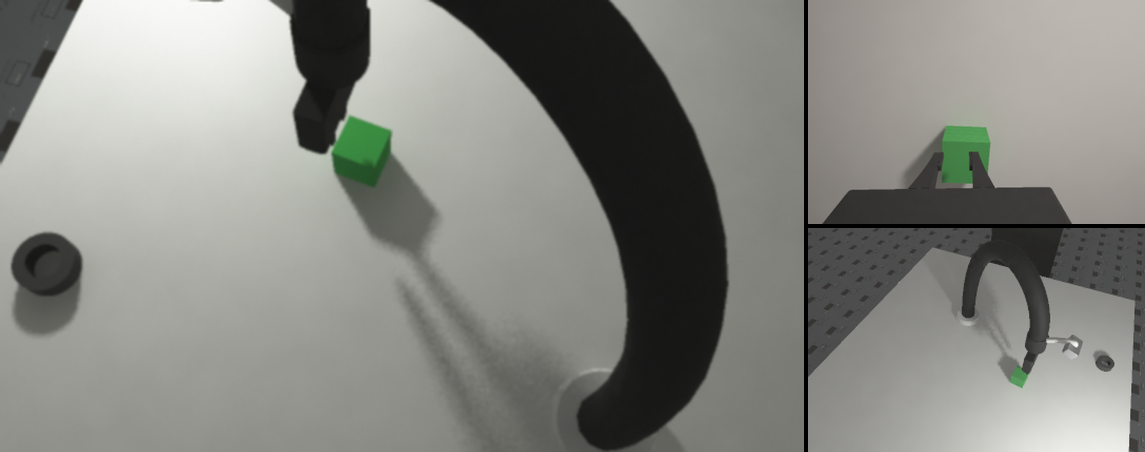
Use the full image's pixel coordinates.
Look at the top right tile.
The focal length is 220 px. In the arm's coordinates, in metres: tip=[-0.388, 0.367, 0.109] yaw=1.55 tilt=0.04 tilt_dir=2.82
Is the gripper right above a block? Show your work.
Block: pixel (959, 151)
Spot straight below the gripper: (957, 143)
Gap right in the picture ≈ 0.001 m
Gap up in the picture ≈ -0.009 m
Picture right, in the arm's axes = (cos(yaw), sin(yaw)) = (cos(1.55), sin(1.55)) = (0.021, 1.000)
Picture up, in the arm's axes = (-sin(yaw), cos(yaw)) = (-1.000, 0.021)
Move = gap right × picture right + gap up × picture up = 0.001 × (0.021, 1.000) + (-0.009) × (-1.000, 0.021) = (0.009, 0.001) m
Target = tip + move = (-0.388, 0.367) + (0.009, 0.001) = (-0.379, 0.368) m
Distance to move = √(0.009² + 0.001²) = 0.009 m
Lined up (within 0.02 m)? 0.009 < 0.02, so yes
